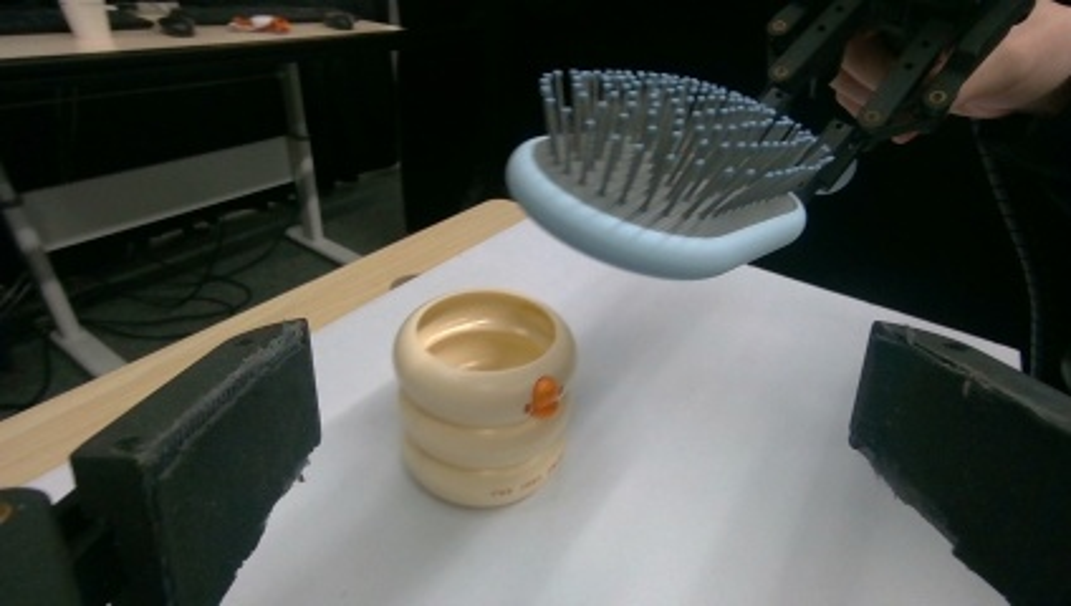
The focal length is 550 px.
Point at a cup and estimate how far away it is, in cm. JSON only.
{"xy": [483, 395], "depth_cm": 27.2}
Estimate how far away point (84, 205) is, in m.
1.34
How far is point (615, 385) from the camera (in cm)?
42.5
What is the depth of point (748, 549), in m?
0.31
